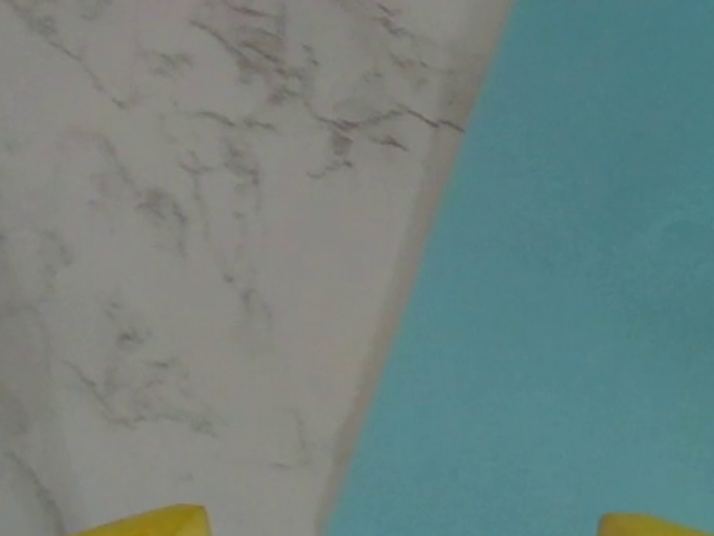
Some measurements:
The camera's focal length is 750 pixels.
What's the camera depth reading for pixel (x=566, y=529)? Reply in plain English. Along the camera's viewing axis, pixel (x=566, y=529) is 12.6 cm out.
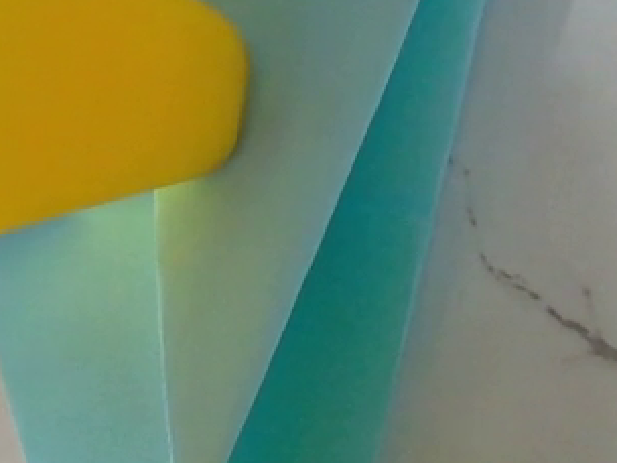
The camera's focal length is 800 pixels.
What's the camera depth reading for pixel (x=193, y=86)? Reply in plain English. Along the camera's viewing axis, pixel (x=193, y=86) is 7.9 cm out.
